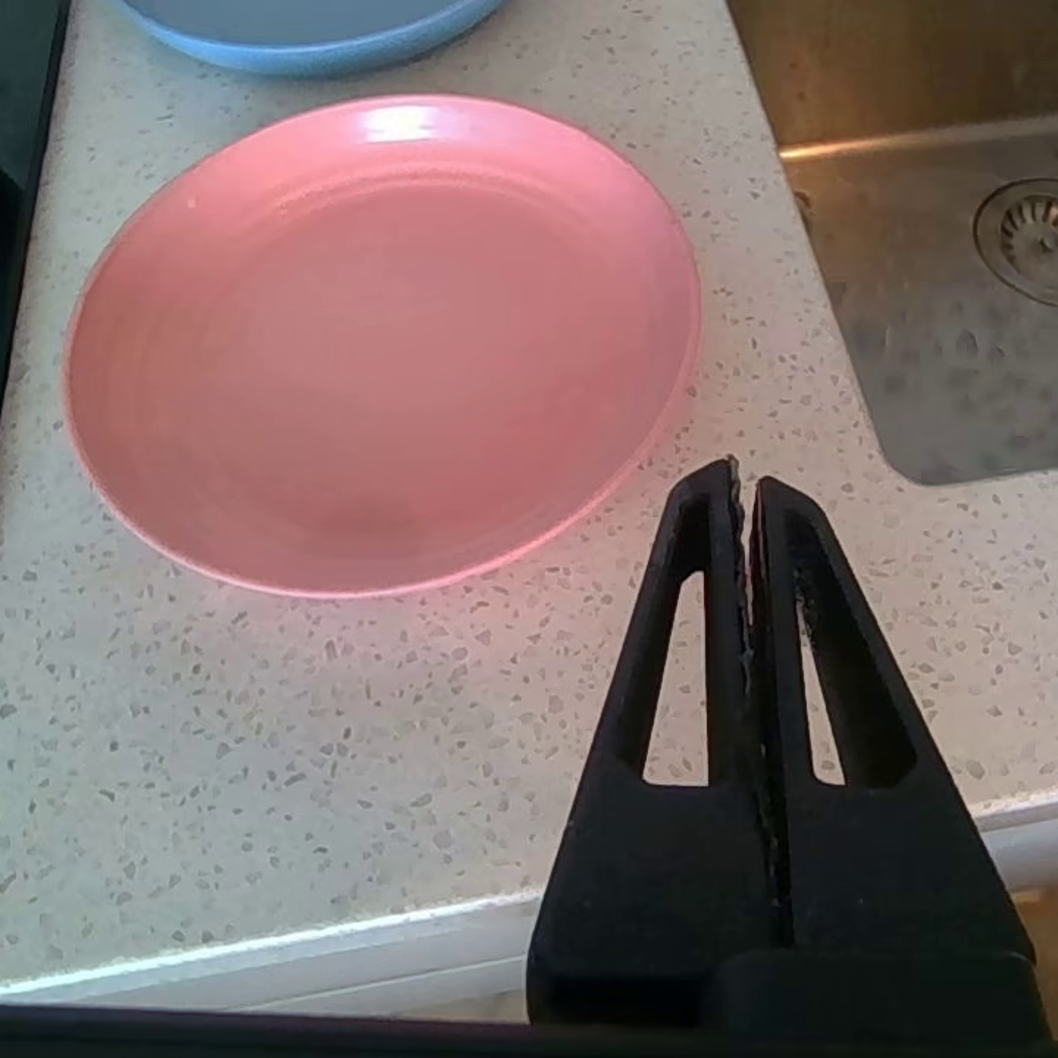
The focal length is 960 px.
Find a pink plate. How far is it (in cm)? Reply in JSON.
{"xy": [381, 354], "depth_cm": 34.3}
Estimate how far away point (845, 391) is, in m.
0.333
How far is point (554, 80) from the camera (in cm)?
40.3
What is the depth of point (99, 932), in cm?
25.1
